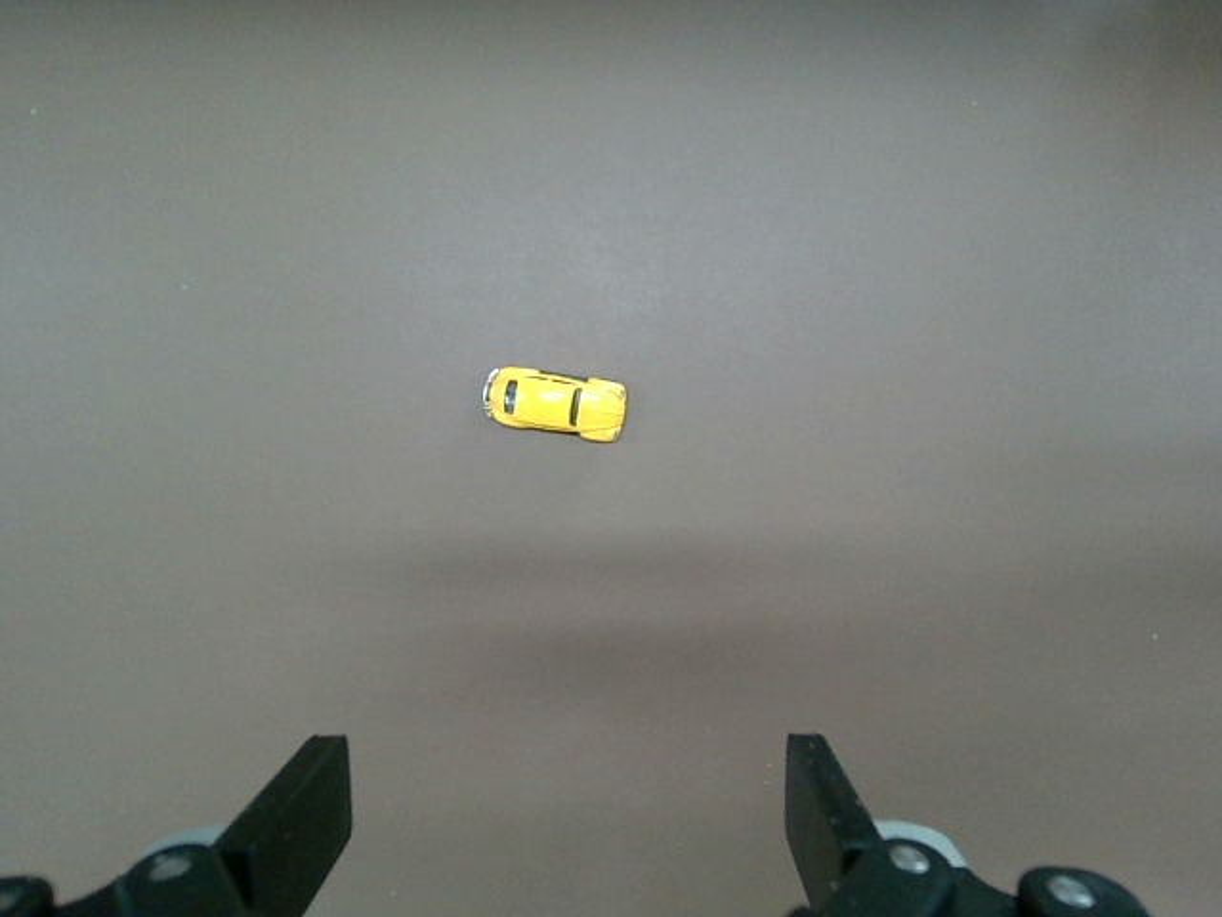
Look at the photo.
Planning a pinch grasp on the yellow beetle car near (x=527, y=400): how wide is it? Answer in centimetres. 4.4 centimetres.
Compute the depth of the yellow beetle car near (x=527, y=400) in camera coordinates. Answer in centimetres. 56.1 centimetres.
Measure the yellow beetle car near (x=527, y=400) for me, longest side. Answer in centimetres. 11.1 centimetres.
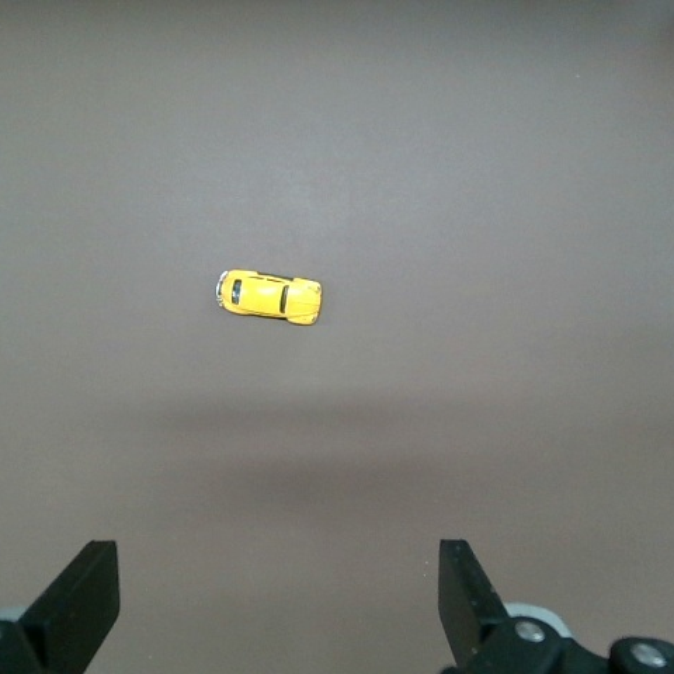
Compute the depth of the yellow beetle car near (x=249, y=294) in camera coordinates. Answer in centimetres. 56.2 centimetres.
